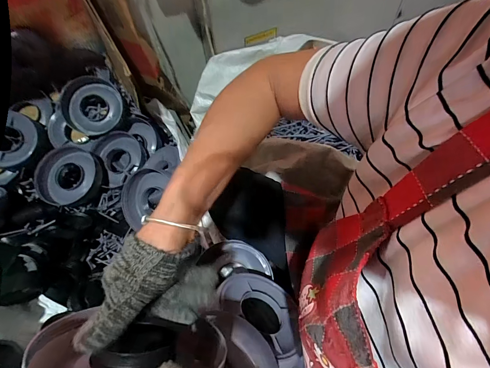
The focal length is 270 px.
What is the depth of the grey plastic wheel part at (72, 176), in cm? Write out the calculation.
Edges: (34, 175), (104, 175)
Real span ≈ 19.2 cm
Span in pixels = 104 - 34 = 70 px
Depth = focal length * real span / span in pixels = 270 * 19.2 / 70 = 74.1 cm
